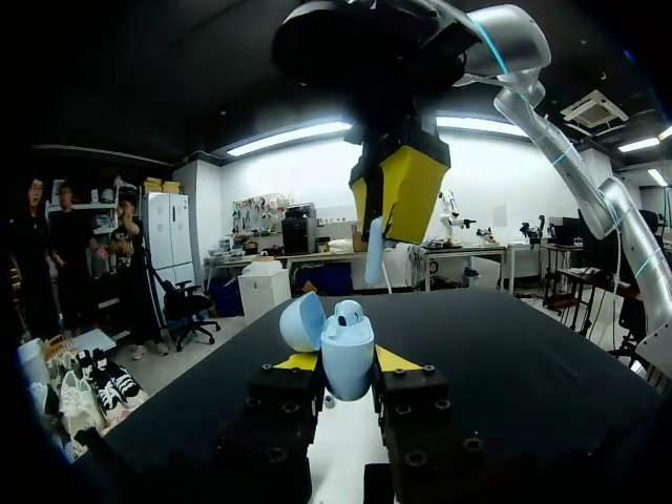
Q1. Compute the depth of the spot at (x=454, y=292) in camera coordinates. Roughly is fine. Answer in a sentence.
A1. The camera is 2 ft from the spot at (x=454, y=292).

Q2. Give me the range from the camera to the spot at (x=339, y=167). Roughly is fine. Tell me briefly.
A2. Estimated at 10 ft.

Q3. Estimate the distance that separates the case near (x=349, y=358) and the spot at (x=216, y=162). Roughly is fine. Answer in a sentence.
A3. I get 14 ft.

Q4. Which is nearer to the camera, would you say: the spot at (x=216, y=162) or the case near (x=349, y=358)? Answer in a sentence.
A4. The case near (x=349, y=358) is closer.

